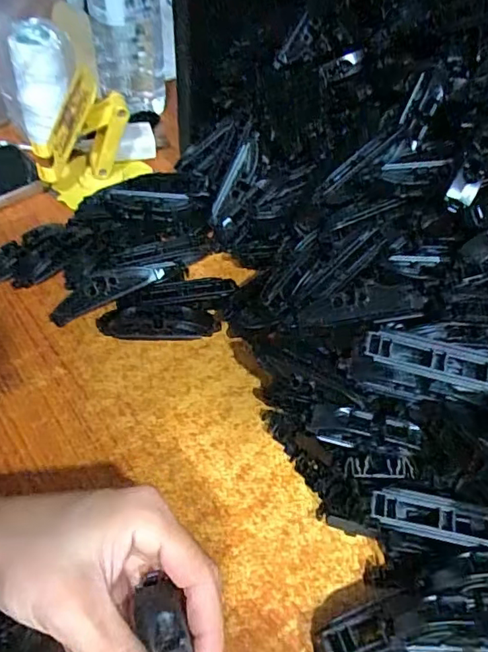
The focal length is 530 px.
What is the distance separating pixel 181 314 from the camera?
36.9 centimetres

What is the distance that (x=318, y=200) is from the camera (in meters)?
0.376

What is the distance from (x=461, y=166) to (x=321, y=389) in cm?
16.2

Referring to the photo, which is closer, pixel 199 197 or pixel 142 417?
pixel 142 417

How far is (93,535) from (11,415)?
143mm

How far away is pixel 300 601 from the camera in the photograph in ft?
0.895

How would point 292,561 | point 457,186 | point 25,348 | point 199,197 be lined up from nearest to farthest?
point 292,561, point 457,186, point 25,348, point 199,197

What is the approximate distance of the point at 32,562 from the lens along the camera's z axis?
210 mm

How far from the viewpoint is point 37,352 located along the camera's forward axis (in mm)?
361

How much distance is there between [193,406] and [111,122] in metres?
0.257

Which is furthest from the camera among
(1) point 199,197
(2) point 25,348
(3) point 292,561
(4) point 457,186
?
(1) point 199,197

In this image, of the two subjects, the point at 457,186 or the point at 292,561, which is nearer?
the point at 292,561

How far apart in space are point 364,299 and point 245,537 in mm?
153

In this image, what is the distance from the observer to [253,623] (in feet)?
0.872

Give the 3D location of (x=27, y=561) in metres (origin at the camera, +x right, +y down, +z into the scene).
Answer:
(-0.084, 0.091, 0.210)

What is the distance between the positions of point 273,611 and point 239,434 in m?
0.096

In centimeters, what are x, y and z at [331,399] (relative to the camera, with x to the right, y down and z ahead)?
(5.1, 4.2, 31.3)

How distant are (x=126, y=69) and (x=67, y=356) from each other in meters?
0.330

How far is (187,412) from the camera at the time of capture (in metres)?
0.337

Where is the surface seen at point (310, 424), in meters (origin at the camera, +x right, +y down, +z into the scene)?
(0.038, 0.056, 0.310)

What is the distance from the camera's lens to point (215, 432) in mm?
329

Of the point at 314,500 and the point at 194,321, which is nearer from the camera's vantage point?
the point at 314,500

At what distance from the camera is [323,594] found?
0.906 feet
